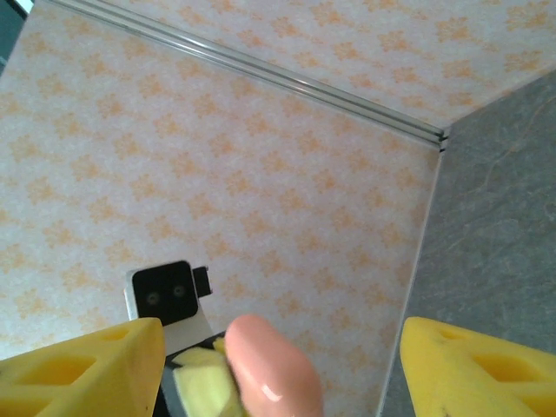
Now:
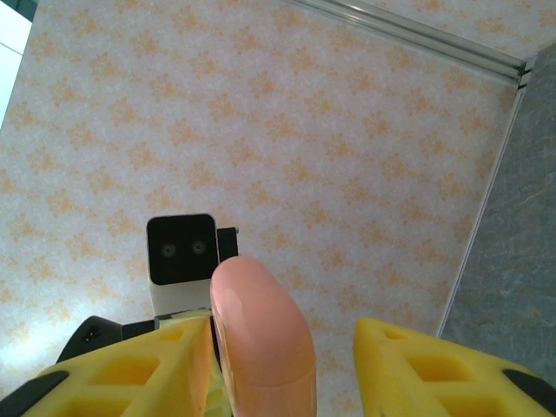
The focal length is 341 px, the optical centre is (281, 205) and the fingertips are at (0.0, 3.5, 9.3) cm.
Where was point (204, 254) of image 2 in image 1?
[184, 296]
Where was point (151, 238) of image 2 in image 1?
[137, 288]
